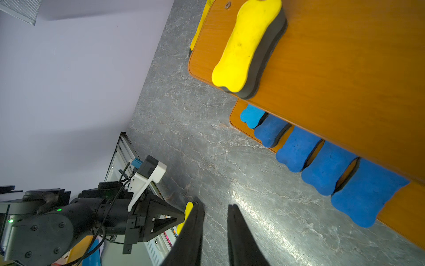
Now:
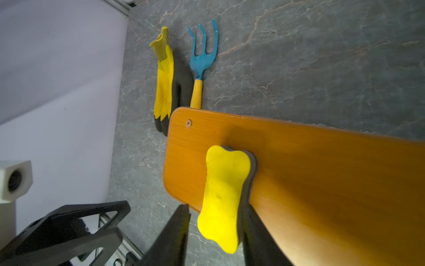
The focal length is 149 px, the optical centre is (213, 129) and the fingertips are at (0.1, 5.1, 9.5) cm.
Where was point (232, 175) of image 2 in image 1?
[259, 20]
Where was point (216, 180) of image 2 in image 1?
[241, 30]
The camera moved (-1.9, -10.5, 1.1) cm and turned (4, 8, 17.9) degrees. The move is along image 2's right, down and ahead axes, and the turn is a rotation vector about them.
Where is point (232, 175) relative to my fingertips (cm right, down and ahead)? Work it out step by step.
Same point in image 1: (259, 20)
Lens distortion: small
With the camera's turn undone = (259, 20) rotated by (-4, -8, -17.9) degrees = (204, 32)
Parallax in y = 32 − 175 = -143 px
Pixels from centre = 32 − 129 = -97 px
Depth = (focal length × move down − pixels from centre × move ahead) ÷ parallax = (149 × (-10.5) − (-97) × 1.1) ÷ (-143) = (-1564.5 − (-106.7)) ÷ (-143) = -1457.8 ÷ (-143) = 10.2 cm
Right of the camera ≈ 1.3 cm
Down from the camera ≈ 2.9 cm
Offset = (right, down, depth) − fingertips = (1.3, 2.9, 10.2) − (0.1, 5.1, 9.5) = (1.2, -2.2, 0.7) cm
If I closed now, would that point be between the fingertips? maybe
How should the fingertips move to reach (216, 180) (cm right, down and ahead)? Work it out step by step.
Same point in image 1: (241, 30)
Lens distortion: small
With the camera's turn undone = (241, 30) rotated by (-4, -8, -17.9) degrees = (191, 44)
Parallax in y = 44 − 180 = -136 px
Pixels from centre = 44 − 129 = -85 px
Depth = (focal length × move down − pixels from centre × move ahead) ÷ parallax = (149 × (-10.5) − (-85) × 1.1) ÷ (-136) = (-1564.5 − (-93.5)) ÷ (-136) = -1471 ÷ (-136) = 10.8 cm
Right of the camera ≈ 0.2 cm
Down from the camera ≈ 3.5 cm
Offset = (right, down, depth) − fingertips = (0.2, 3.5, 10.8) − (0.1, 5.1, 9.5) = (0.1, -1.6, 1.3) cm
If I closed now, would that point be between the fingertips? no
